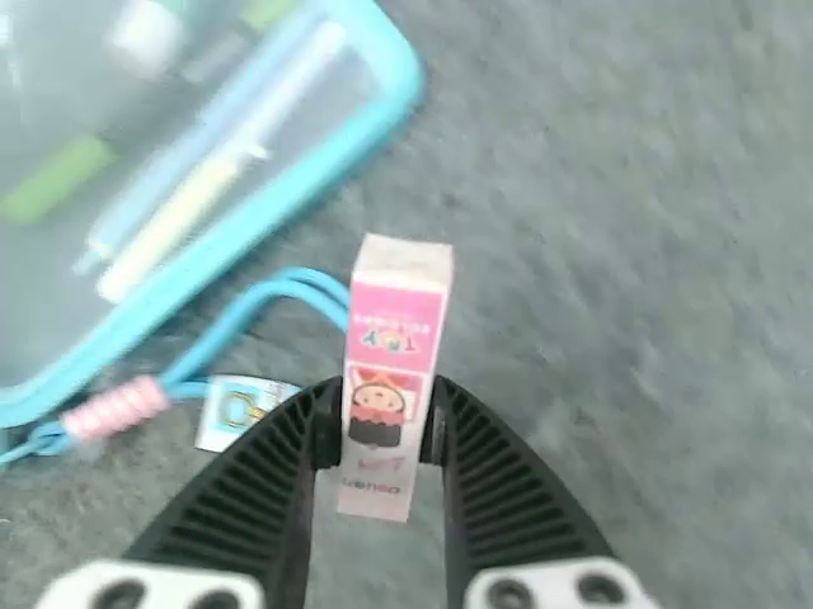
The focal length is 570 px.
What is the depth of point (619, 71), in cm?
27.4
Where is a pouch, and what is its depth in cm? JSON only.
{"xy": [192, 166], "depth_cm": 22.3}
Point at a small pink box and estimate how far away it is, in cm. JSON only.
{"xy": [396, 306], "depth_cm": 10.2}
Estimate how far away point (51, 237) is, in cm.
20.8
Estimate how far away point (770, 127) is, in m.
0.284
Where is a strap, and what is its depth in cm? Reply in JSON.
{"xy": [263, 296], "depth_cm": 21.5}
